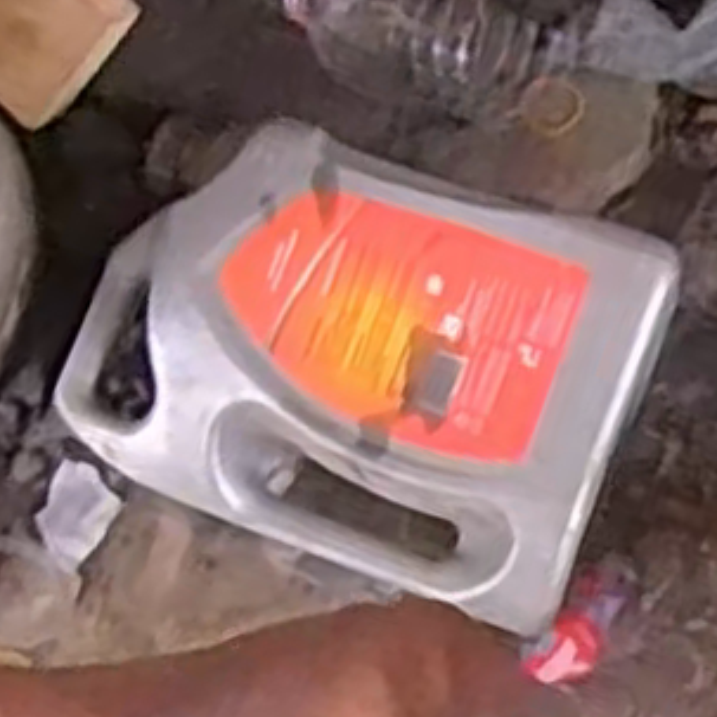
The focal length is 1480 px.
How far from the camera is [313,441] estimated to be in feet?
2.306

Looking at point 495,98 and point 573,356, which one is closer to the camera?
point 573,356

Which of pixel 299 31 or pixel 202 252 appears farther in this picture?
pixel 299 31

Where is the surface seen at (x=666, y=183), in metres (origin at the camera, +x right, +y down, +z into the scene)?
(0.169, -0.096, 0.803)

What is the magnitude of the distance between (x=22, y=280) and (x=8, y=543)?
0.140 meters

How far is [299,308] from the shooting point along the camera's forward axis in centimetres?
70.7

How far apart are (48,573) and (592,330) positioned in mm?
320

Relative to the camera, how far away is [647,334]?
2.212ft

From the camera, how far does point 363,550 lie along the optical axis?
2.411 ft

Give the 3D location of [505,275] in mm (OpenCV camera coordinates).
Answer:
(69, -39, 688)

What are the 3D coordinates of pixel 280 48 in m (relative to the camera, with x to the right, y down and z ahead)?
(-0.043, -0.173, 0.825)

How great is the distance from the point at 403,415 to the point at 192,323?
11.4cm

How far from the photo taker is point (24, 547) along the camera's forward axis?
2.615ft

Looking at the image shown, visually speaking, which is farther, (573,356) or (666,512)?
(666,512)

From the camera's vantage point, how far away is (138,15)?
0.825m

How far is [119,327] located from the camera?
2.502 ft

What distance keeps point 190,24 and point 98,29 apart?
55 millimetres

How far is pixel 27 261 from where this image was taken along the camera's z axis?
0.792 metres

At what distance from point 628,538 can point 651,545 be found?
0.042 feet

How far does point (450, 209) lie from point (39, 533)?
28.8cm

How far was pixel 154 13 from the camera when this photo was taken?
2.715 ft
